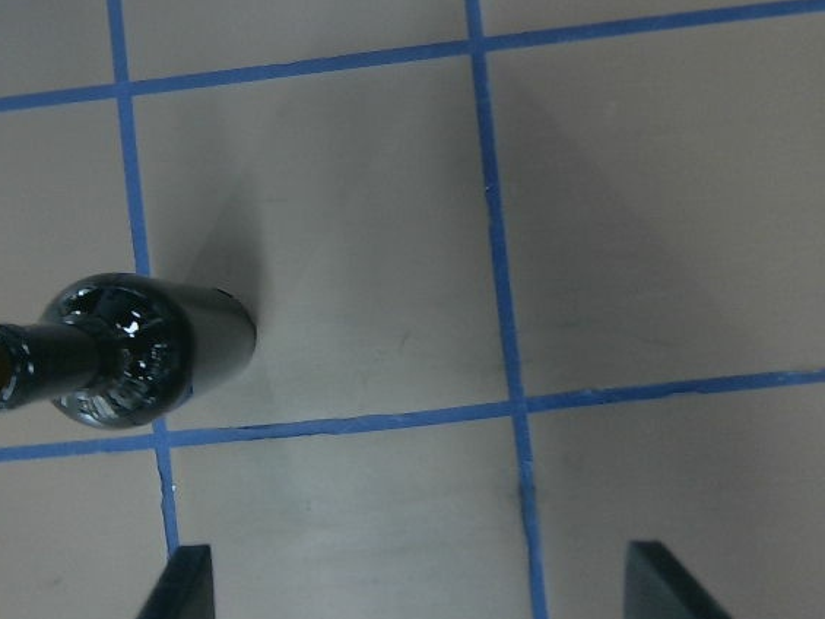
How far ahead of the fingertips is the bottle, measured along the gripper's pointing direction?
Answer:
About 12.5 centimetres.
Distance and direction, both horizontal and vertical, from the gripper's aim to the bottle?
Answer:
11.2 centimetres left and 3.2 centimetres up to line up with the bottle.
